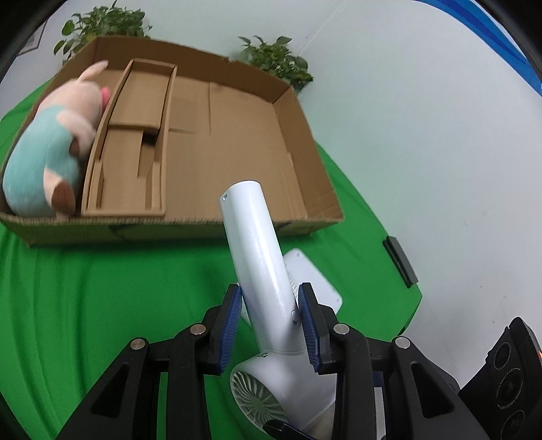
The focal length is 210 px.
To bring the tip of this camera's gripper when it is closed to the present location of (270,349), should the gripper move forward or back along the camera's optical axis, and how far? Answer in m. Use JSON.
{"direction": "back", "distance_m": 0.021}

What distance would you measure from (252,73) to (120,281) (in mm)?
440

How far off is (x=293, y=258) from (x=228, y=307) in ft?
0.612

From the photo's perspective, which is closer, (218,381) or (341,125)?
(218,381)

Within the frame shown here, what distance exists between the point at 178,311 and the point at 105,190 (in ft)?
0.482

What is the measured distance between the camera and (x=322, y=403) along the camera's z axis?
80mm

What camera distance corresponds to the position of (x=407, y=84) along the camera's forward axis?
479 mm

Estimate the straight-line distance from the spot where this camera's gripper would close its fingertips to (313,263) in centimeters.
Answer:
21.5

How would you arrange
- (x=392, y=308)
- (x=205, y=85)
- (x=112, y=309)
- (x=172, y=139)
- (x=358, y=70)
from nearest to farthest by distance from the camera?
(x=112, y=309), (x=172, y=139), (x=205, y=85), (x=392, y=308), (x=358, y=70)

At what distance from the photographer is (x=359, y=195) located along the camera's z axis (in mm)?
685

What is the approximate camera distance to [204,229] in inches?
8.38

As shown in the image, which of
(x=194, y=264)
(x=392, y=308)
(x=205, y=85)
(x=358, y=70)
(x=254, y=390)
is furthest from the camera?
(x=358, y=70)

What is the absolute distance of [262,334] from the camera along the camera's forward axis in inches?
4.42

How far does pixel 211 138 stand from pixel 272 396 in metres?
0.337

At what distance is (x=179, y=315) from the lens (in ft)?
0.601

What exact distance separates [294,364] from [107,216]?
0.172m

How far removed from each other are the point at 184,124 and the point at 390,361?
1.198ft

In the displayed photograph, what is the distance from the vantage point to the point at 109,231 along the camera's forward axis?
15.1 centimetres

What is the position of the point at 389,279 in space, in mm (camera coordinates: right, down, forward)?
(302, 114, 456)

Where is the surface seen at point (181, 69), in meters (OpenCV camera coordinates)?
(-0.172, -0.319, 0.282)

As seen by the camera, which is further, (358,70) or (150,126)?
(358,70)

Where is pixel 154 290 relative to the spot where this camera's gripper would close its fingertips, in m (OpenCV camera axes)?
(-0.116, 0.023, 0.052)

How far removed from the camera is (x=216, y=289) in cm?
22.2

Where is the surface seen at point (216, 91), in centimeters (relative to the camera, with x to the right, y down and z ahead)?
(-10.7, -28.9, 34.4)

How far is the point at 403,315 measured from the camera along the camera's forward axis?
40.0cm

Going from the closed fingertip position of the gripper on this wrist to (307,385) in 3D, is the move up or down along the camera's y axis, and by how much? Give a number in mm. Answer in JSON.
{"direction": "down", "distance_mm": 45}

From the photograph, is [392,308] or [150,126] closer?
[150,126]
